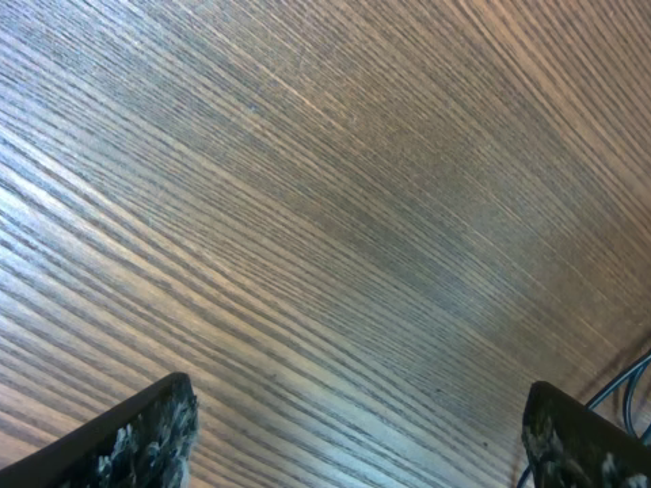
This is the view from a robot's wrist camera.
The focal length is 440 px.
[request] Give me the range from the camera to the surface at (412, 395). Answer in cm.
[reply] 19.7 cm
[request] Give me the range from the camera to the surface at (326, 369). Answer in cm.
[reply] 18.6 cm
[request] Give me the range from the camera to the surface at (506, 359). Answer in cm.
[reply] 19.8 cm
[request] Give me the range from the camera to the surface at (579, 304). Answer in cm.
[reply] 19.3 cm
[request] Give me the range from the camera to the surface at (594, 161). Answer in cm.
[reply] 17.0 cm
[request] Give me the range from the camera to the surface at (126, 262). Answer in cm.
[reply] 15.9 cm
